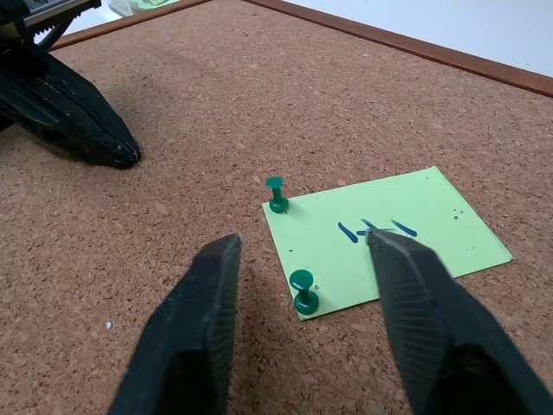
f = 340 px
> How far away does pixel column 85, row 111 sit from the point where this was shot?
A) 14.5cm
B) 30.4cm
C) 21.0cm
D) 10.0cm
A) 14.5cm
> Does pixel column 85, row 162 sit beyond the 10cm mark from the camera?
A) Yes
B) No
A) Yes
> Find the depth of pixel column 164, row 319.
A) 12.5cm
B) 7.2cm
B) 7.2cm
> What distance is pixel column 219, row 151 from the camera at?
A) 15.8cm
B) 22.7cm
A) 15.8cm
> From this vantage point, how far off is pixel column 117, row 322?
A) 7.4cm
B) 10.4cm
B) 10.4cm
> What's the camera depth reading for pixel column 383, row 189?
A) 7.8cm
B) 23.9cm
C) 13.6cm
C) 13.6cm
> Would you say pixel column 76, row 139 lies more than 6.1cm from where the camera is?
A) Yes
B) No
A) Yes
